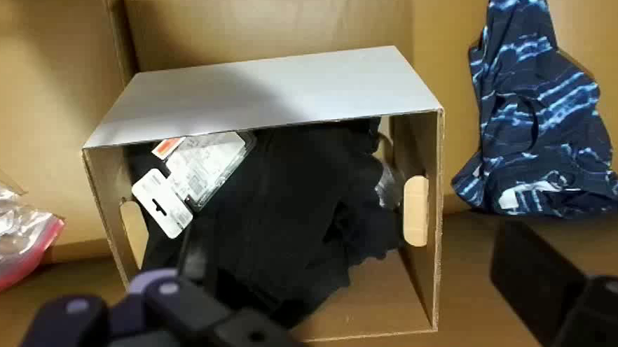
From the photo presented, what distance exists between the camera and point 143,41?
2.610 feet

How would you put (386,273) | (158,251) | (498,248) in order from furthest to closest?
(386,273), (158,251), (498,248)

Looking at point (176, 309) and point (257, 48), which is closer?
point (176, 309)

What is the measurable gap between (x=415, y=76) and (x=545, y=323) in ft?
1.853

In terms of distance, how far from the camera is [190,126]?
607 mm

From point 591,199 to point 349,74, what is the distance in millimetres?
496

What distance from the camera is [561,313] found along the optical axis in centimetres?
13.3

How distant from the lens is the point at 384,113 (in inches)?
22.69

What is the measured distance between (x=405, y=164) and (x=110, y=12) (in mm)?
493

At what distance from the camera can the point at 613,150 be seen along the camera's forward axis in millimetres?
925

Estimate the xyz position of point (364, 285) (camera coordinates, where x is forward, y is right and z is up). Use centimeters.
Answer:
(80.6, 8.4, -17.6)

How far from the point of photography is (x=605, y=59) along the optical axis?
868 millimetres

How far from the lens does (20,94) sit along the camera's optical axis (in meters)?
0.757

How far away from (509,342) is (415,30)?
1.545ft

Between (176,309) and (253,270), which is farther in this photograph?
(253,270)

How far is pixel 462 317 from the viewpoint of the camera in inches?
28.97

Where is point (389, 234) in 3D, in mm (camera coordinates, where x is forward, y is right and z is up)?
(723, 110, -85)

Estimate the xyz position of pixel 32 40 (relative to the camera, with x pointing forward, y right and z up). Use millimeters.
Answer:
(745, -415, 201)

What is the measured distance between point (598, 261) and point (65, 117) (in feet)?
2.783

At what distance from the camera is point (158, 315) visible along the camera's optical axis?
10.6 centimetres

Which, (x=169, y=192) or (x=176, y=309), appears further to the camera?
(x=169, y=192)

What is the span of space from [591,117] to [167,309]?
2.986 ft

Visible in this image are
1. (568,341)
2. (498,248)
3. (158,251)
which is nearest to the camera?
(568,341)
